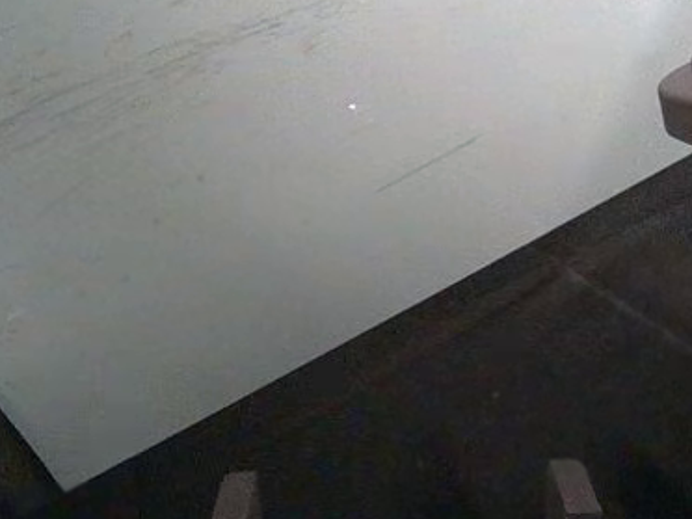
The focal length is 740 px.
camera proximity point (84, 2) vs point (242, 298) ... Point (84, 2).
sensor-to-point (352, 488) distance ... 13 in.
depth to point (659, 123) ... 32 in.
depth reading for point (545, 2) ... 28 in.
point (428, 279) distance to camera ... 31 in.
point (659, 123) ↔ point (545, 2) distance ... 8 in.
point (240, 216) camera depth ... 28 in.
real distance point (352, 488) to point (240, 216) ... 16 in.
